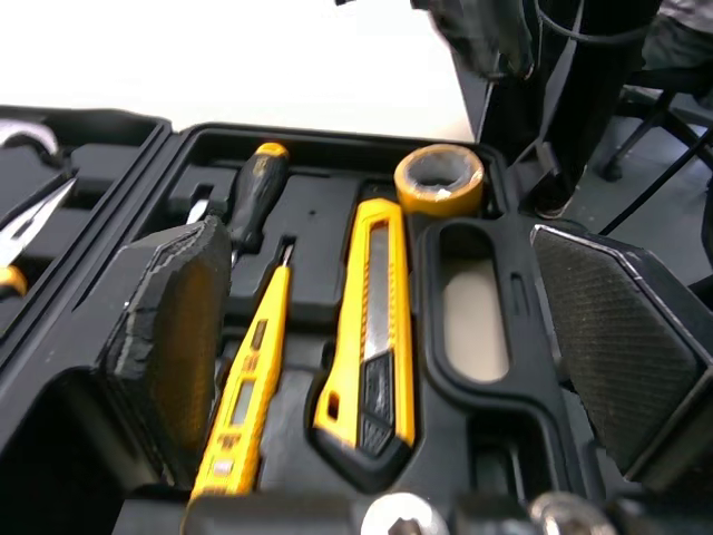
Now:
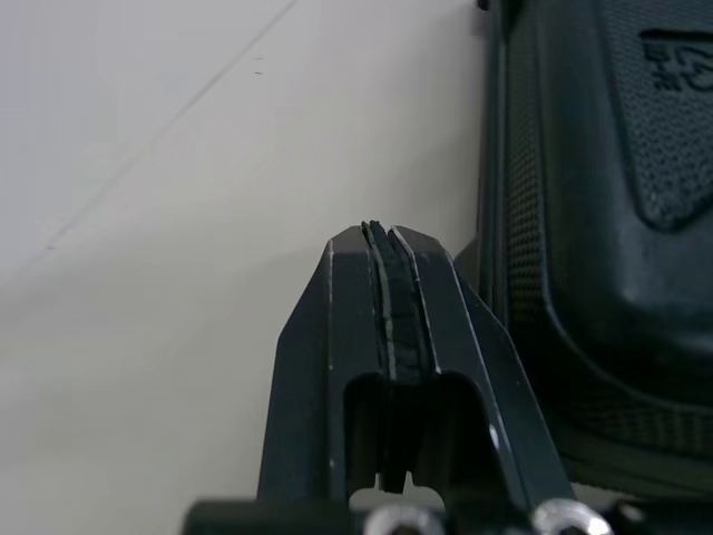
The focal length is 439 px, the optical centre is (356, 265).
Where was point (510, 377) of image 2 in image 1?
on the gripper
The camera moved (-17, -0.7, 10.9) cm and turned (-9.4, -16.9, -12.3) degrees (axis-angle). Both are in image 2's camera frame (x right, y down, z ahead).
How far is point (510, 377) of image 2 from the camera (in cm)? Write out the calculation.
Same point in image 1: it moves with the camera, so can't triangulate
Depth ≈ 5.8 cm
